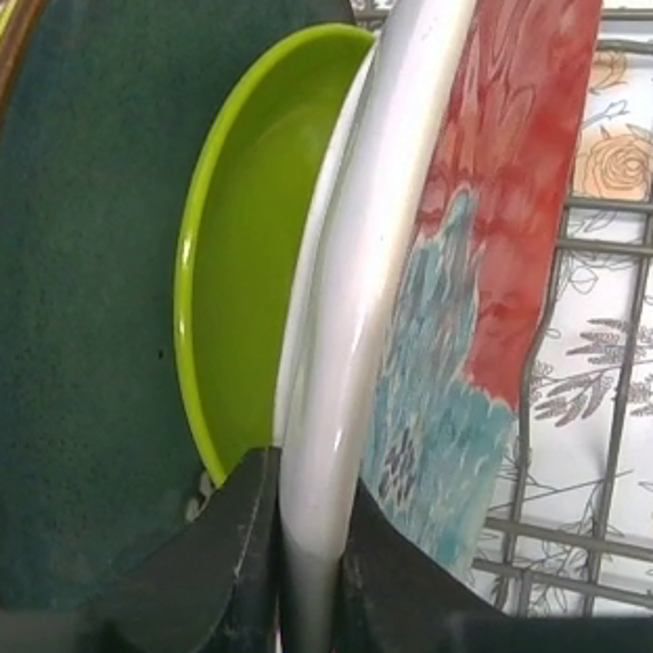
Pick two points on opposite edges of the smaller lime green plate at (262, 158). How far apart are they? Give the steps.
Actual span ≈ 10.7 cm
Opposite edges: (197, 449), (303, 29)
Span in pixels = √((303 − 197)² + (449 − 29)²) = 433 px
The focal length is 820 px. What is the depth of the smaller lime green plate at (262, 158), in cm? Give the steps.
Depth = focal length × actual span ÷ span in pixels = 820 × 10.7 ÷ 433 = 20.3 cm
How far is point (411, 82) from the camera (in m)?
0.096
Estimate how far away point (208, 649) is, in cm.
6.4
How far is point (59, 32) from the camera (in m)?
0.132
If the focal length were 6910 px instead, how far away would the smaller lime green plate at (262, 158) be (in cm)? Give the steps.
Depth = focal length × actual span ÷ span in pixels = 6910 × 10.7 ÷ 433 = 170.8 cm
